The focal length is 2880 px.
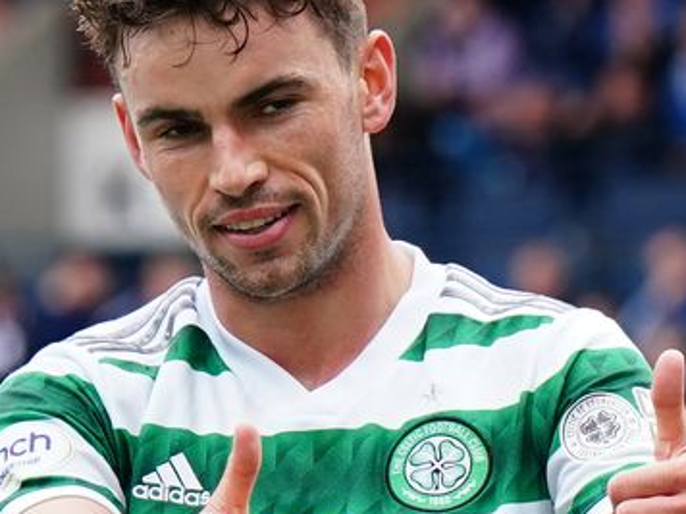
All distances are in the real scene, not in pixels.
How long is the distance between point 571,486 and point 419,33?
14505mm

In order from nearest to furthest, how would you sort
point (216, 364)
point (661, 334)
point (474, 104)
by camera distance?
point (216, 364), point (661, 334), point (474, 104)

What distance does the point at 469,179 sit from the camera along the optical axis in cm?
1672

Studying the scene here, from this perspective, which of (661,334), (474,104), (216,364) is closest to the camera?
(216,364)

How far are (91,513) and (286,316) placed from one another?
45cm

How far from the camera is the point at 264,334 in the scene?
4258mm

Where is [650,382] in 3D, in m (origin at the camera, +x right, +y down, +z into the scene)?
(0.44, 0.18, 4.10)

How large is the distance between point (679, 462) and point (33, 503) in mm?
964

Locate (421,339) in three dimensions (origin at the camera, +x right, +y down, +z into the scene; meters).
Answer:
(0.11, 0.12, 4.25)

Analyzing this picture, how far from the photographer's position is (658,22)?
54.1 feet

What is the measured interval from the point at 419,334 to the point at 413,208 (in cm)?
1223

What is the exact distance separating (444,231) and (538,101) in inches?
41.4

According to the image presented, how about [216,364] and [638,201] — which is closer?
[216,364]

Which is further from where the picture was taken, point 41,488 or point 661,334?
point 661,334

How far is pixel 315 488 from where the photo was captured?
4073 mm

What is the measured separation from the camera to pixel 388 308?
14.1ft

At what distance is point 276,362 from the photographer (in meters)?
4.24

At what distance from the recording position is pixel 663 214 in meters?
15.4

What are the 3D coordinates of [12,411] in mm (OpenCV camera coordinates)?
(-474, 221, 4137)

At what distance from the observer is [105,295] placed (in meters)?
15.7

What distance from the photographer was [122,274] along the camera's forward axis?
1710 centimetres

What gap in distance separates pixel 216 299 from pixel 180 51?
495mm

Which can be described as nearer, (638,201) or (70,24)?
(638,201)
